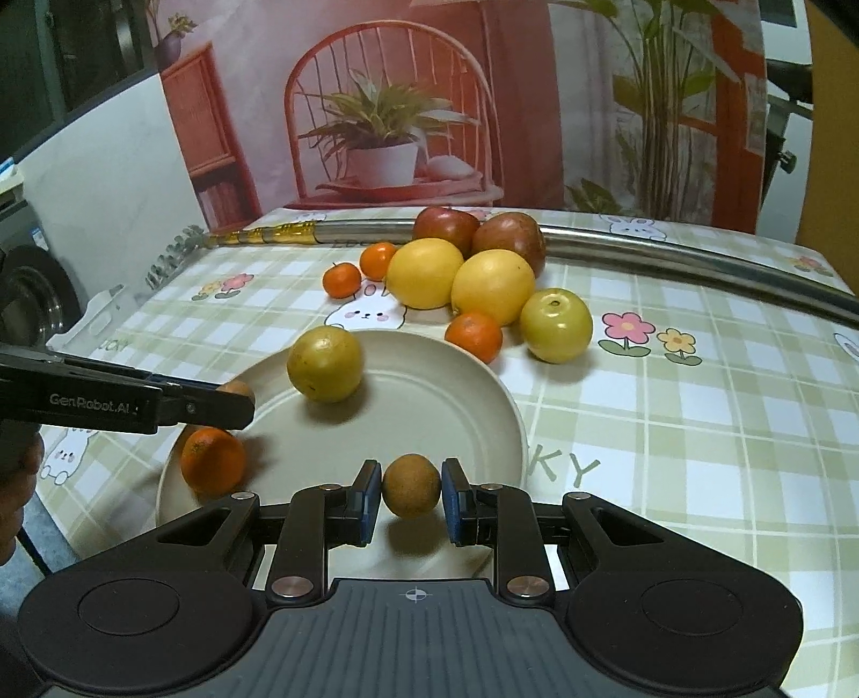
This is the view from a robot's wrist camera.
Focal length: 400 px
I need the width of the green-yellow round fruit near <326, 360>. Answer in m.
0.045 m

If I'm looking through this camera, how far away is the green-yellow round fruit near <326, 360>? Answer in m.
0.224 m

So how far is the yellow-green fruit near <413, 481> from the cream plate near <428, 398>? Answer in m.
0.106 m

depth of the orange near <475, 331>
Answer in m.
0.246 m

